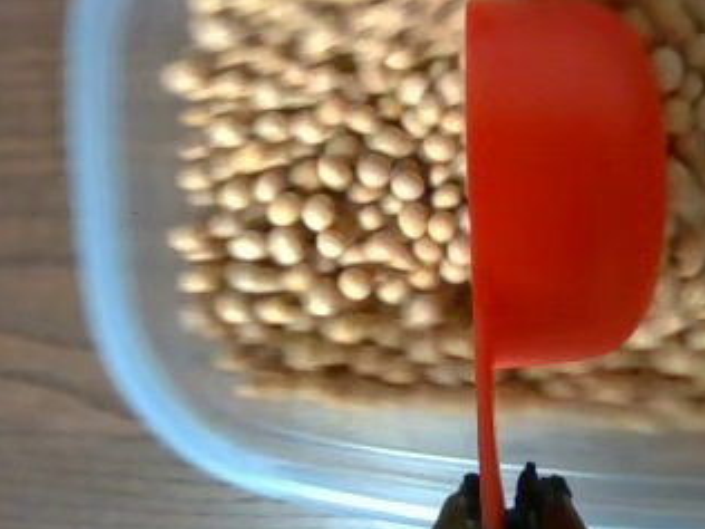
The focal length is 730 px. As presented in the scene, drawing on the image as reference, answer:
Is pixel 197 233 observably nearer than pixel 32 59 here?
Yes

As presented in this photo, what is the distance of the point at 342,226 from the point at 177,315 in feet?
0.119

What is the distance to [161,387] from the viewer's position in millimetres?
144

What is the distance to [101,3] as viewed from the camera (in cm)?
13.2

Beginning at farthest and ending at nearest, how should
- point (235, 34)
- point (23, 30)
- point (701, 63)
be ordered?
point (23, 30), point (235, 34), point (701, 63)

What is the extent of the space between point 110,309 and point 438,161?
0.217 ft

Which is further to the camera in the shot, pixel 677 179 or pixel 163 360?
pixel 163 360

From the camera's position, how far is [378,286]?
143 mm

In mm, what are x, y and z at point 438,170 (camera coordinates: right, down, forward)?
(16, -18, 136)

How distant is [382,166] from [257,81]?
0.091 ft

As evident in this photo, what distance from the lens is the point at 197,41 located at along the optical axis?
0.466 ft

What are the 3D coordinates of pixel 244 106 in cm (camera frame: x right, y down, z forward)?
(-1.9, -3.0, 14.3)

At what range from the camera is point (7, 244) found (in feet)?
0.782

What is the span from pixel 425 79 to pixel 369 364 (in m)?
0.056

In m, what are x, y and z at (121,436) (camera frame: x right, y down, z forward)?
(-0.069, 0.053, 0.237)

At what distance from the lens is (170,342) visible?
0.146m

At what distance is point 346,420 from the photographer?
0.144 metres

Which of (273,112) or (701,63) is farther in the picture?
(273,112)

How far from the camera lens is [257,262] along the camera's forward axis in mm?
149

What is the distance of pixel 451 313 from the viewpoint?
14.0 centimetres

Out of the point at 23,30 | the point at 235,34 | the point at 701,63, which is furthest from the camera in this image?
the point at 23,30

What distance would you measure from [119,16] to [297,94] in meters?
0.032

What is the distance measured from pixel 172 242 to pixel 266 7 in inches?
1.86
